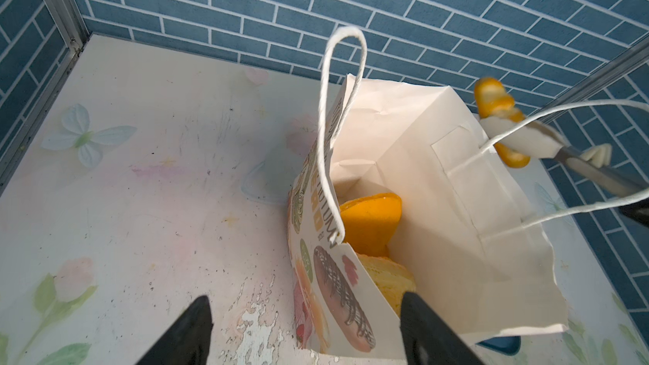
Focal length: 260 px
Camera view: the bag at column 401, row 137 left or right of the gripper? I'm going with right.
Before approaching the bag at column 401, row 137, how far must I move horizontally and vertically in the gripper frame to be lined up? It's 11.6 cm right and 3.1 cm down.
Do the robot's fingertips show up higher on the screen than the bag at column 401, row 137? No.
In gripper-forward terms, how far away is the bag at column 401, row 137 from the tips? Around 21.6 cm forward.
